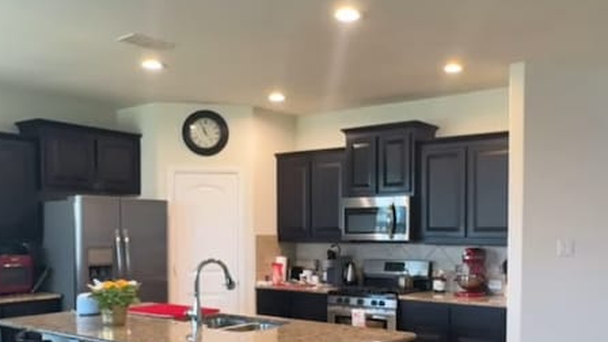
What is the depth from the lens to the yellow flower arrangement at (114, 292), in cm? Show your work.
Edges: (89, 290), (140, 288)
True size across the line of sight ≈ 28.0 cm
Size in the image = √((140 - 89)² + (290 - 288)²) = 51 px
Focal length ≈ 620 px
Distance = focal length · true size / size in the image = 620 · 28.0 / 51 = 340.4 cm
